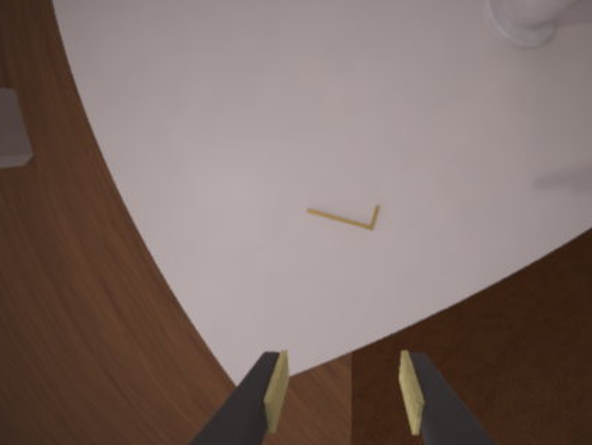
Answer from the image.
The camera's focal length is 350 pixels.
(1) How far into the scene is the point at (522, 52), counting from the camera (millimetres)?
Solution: 308
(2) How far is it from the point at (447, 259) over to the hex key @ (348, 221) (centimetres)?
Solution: 12.1
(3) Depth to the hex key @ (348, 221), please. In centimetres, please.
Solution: 37.1
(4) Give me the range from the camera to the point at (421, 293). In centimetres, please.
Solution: 37.7
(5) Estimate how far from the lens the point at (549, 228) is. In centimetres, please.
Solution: 33.8
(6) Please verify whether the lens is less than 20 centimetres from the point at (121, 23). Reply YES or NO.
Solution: NO
